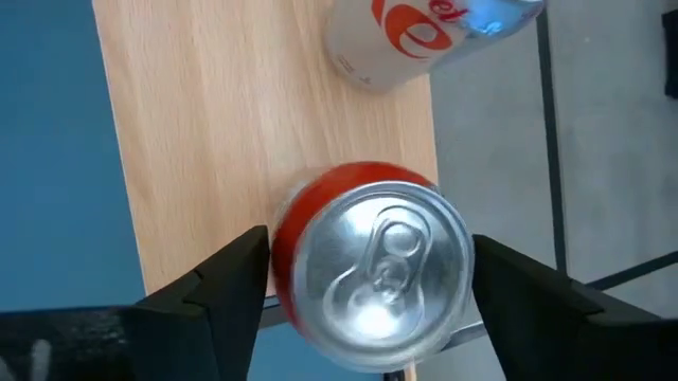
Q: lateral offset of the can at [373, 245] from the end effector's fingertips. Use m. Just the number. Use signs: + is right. -0.003
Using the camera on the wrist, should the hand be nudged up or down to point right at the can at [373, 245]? up
